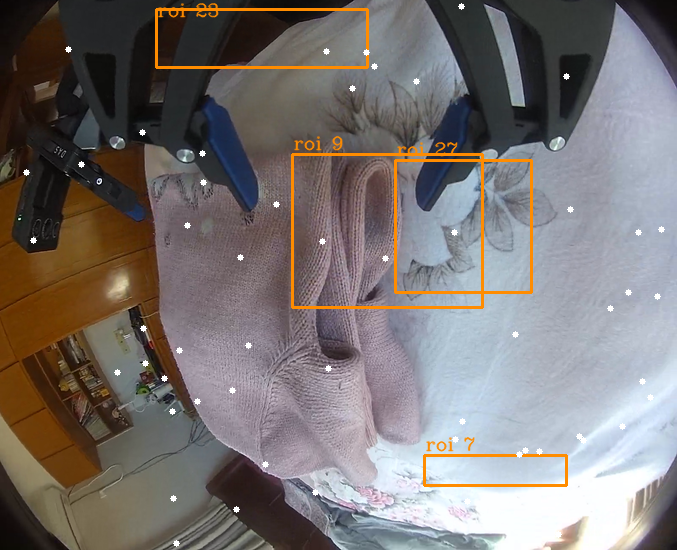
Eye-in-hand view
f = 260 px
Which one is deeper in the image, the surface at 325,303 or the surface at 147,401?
The surface at 147,401
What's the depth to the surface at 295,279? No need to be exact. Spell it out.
Fifteen centimetres
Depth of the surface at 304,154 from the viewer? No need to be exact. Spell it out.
Fifteen centimetres
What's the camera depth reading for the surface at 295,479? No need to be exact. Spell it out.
Ninety-seven centimetres
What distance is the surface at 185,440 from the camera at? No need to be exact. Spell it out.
One hundred sixty-five centimetres
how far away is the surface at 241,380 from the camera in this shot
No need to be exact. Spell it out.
Eighteen centimetres
